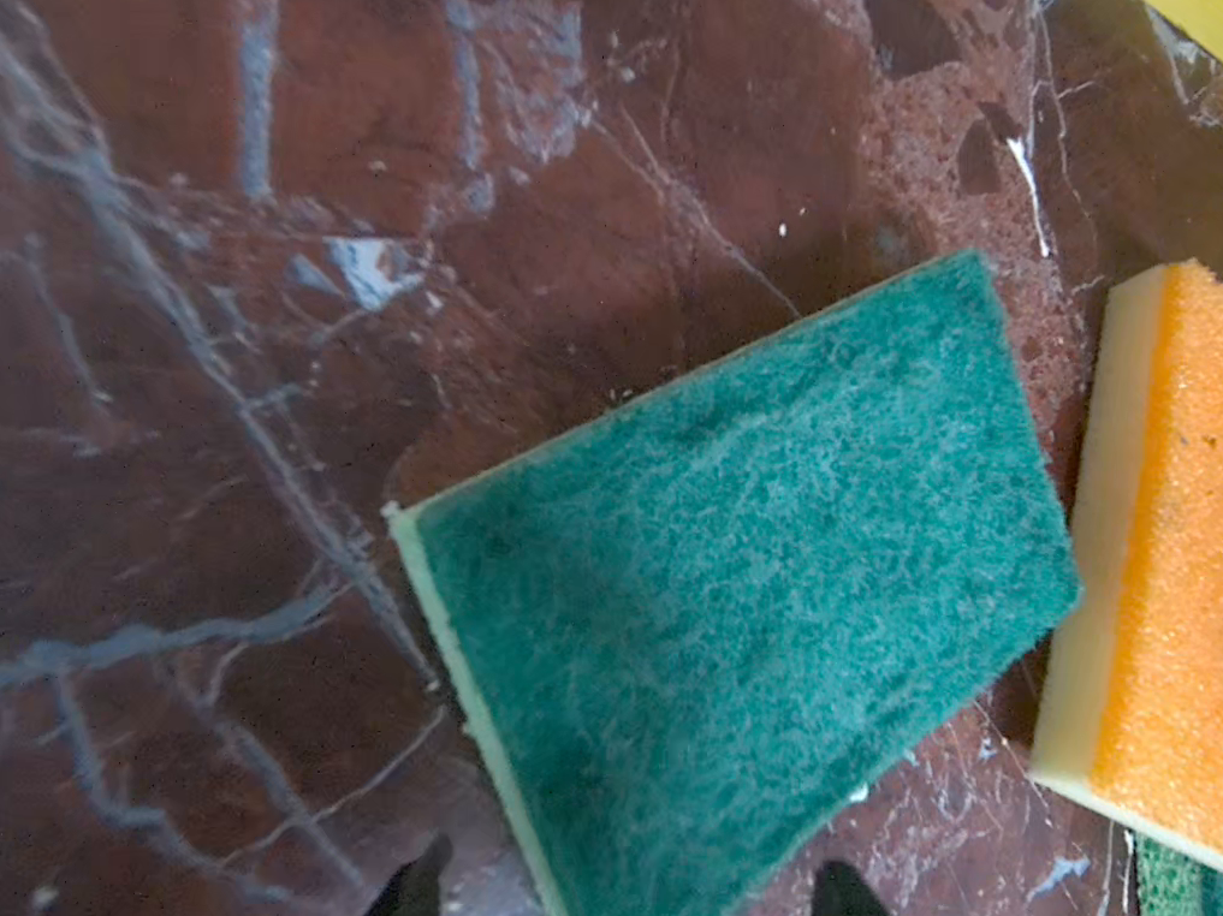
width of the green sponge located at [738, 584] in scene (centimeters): 7
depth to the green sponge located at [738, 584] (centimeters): 13
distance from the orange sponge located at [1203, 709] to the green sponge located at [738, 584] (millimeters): 110
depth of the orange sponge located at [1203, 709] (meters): 0.16
